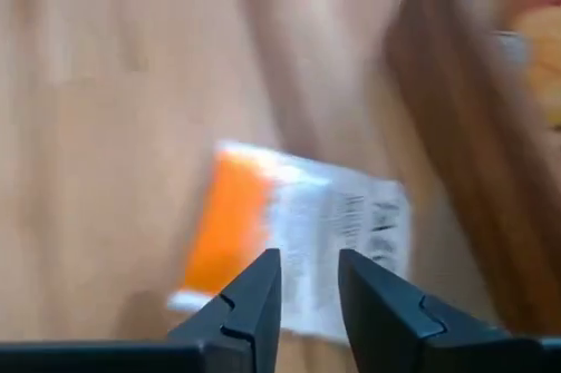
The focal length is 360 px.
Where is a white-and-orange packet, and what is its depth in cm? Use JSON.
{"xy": [291, 251], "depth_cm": 13.7}
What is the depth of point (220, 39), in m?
0.169
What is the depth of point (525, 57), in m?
0.125
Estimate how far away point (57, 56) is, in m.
0.157
